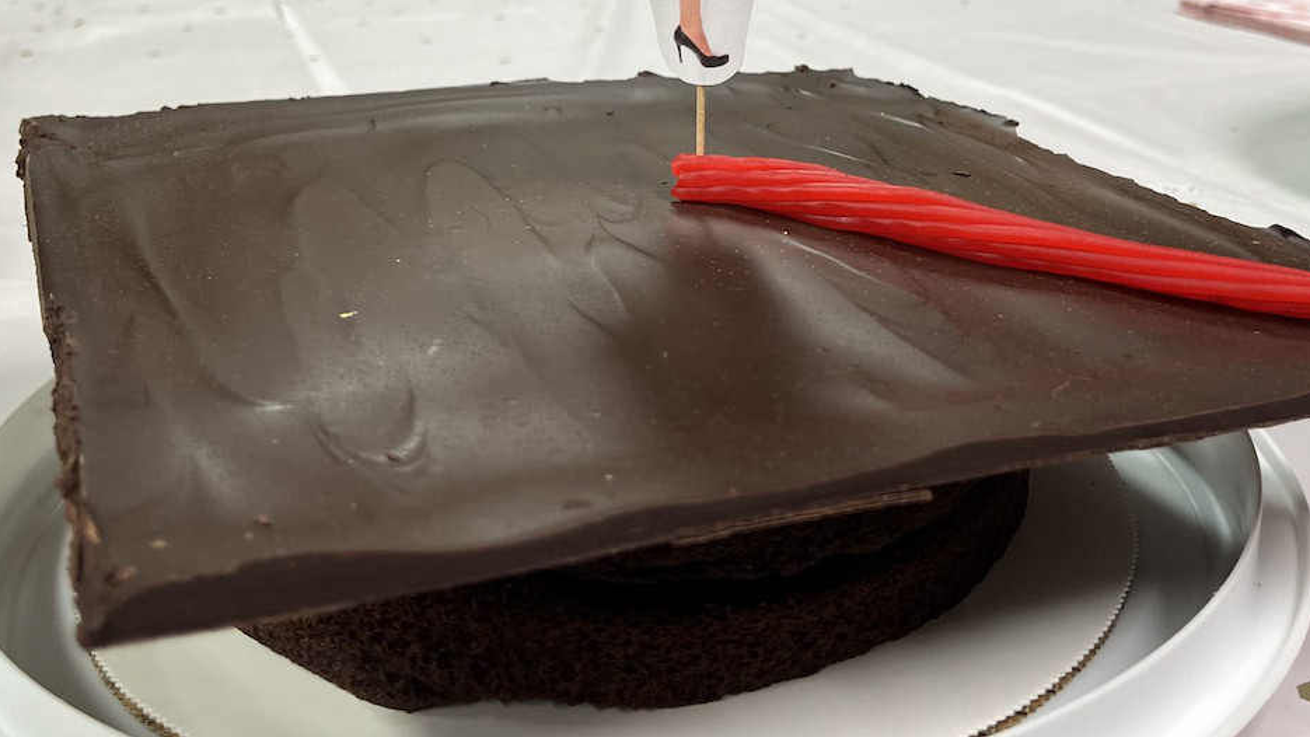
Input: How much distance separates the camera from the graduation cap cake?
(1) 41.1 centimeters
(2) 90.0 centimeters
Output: 1
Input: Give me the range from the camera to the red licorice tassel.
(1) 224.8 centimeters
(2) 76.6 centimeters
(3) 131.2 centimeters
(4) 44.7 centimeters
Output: 4
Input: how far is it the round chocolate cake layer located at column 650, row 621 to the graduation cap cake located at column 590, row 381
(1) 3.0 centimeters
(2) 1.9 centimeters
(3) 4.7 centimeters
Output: 3
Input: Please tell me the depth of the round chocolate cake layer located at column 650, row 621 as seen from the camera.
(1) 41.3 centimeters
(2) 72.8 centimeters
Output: 1
